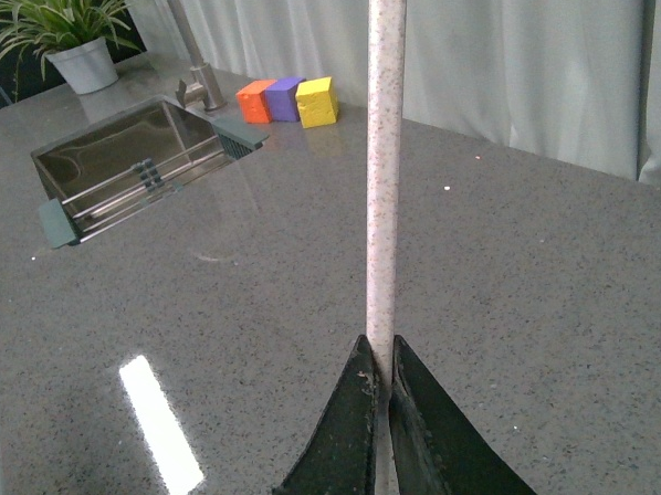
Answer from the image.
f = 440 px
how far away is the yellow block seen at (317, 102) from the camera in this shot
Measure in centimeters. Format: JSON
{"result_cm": 74.8}
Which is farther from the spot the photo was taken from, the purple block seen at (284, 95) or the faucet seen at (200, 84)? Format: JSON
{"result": "faucet"}
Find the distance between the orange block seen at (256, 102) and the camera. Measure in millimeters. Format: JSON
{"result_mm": 816}
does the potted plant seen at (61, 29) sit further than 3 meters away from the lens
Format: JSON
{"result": false}
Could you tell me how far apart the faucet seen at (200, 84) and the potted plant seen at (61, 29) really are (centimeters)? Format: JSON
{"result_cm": 54.4}
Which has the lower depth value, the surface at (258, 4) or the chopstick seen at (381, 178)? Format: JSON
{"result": "chopstick seen at (381, 178)"}
